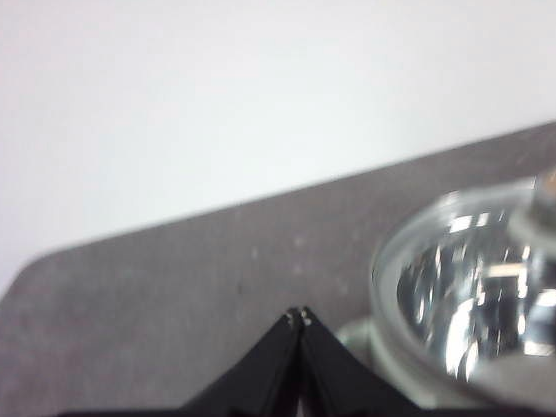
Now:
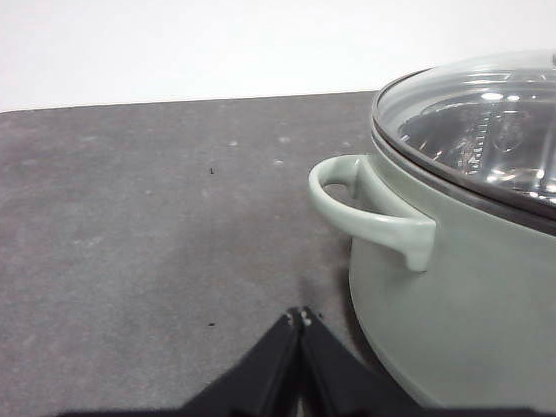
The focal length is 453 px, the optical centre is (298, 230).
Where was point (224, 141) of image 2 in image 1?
[246, 253]
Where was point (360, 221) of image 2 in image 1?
hidden
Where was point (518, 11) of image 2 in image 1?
[492, 76]
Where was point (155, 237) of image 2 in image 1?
[201, 373]
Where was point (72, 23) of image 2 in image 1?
[98, 169]
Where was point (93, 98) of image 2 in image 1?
[124, 227]
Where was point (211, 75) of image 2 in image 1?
[224, 187]
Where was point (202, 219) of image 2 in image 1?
[239, 346]
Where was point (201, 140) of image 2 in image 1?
[225, 256]
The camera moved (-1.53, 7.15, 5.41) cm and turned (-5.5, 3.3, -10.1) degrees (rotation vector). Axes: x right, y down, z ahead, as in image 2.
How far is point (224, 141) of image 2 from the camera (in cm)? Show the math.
Match in image 1: (246, 253)
Lens distortion: small
Corrected for the turn = (246, 253) rotated by (5.5, -3.3, 10.1) degrees = (220, 198)
Shift in y = 198 - 141 = 57 px
Pixels from centre = 198 - 230 = -32 px
Depth = (focal length · move down - pixels from centre · move ahead) / shift = (453 · 7.15 - (-32) · 5.41) / 57 = (3238.95 - (-173.12)) / 57 = 3412.07 / 57 = 59.9 cm
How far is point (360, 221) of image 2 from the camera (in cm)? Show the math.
Match in image 1: hidden, so can't triangulate
Depth ≈ 18.5 cm
